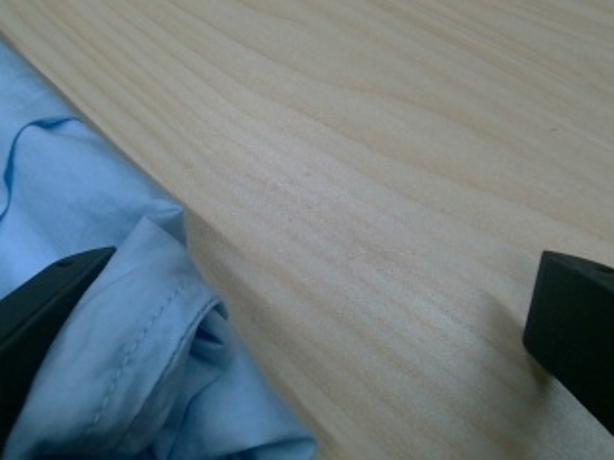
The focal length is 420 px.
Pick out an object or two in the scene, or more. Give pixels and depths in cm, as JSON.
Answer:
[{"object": "cloth", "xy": [154, 336], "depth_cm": 6.1}]

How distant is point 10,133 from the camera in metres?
0.09

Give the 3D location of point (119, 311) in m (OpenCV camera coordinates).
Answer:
(-0.028, 0.012, 0.061)

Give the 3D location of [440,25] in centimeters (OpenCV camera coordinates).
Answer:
(4.7, -7.3, 15.1)

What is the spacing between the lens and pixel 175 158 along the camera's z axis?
120mm

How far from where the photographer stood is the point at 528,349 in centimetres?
9.6

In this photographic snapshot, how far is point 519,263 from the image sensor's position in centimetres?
10.7

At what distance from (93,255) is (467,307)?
83mm

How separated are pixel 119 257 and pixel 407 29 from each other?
0.13 metres

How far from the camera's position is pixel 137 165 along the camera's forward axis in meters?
0.12

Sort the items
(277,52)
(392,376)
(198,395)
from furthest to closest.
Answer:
(277,52), (392,376), (198,395)

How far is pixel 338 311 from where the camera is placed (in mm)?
100

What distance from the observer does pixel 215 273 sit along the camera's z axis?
0.10m

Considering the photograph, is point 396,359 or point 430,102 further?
point 430,102

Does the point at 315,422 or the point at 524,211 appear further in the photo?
the point at 524,211

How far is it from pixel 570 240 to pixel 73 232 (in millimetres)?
120

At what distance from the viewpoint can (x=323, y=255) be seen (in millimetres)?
107

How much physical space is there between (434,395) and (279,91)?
0.323ft
